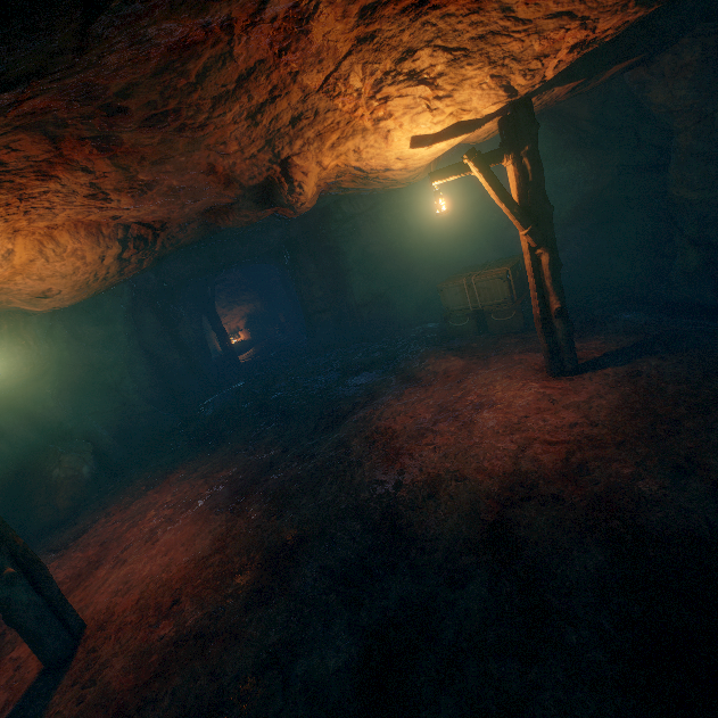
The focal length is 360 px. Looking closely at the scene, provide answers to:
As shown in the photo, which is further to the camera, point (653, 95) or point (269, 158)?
point (653, 95)

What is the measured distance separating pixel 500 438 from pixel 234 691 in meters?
4.57

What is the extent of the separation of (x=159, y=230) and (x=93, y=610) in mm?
6534

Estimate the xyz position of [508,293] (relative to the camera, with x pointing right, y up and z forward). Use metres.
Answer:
(3.88, 1.71, 9.47)

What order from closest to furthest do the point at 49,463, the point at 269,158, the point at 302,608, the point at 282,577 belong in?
the point at 302,608 < the point at 282,577 < the point at 269,158 < the point at 49,463

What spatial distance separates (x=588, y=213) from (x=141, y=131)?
1138 centimetres

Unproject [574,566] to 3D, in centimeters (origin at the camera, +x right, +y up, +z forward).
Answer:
(211, -203, 357)

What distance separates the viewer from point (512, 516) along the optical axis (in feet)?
14.5

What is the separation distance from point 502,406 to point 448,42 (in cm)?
529

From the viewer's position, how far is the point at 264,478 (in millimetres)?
7079

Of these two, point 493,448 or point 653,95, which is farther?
point 653,95

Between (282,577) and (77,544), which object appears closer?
(282,577)

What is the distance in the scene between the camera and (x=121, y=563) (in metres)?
6.09

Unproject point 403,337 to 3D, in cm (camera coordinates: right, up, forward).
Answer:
(161, 78, 1321)

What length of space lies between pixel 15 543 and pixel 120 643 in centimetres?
182

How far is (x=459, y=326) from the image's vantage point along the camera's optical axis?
10.8m

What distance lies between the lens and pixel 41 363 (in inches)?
366

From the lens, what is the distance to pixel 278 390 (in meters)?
12.1

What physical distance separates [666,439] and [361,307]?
36.3ft

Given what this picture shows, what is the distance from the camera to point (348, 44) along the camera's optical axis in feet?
12.0

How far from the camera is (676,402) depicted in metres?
5.23

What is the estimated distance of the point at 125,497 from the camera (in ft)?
27.4

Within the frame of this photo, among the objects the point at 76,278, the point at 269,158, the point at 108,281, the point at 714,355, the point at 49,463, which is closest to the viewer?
the point at 269,158
